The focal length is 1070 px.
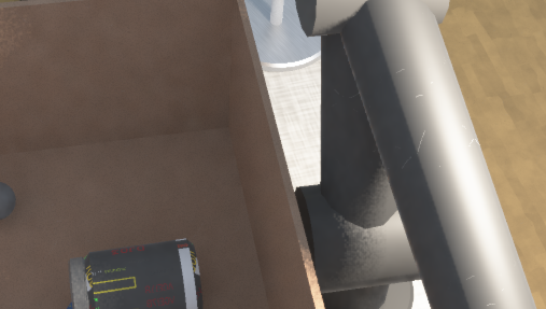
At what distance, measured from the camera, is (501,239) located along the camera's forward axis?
78.9cm

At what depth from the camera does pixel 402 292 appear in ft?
3.45

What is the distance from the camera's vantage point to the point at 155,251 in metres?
1.01

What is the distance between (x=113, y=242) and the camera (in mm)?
1108

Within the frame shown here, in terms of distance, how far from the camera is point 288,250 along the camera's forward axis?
36.08 inches

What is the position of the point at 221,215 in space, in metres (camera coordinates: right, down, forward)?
(-0.054, 0.065, 1.135)

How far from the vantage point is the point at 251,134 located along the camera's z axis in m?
1.04

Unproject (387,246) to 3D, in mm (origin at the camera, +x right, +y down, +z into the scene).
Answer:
(100, 80, 934)

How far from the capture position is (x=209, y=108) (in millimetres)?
1176

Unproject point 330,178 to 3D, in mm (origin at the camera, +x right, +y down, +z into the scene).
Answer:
(49, 20, 922)

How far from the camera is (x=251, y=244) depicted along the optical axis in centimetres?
111.5

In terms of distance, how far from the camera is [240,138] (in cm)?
112.1
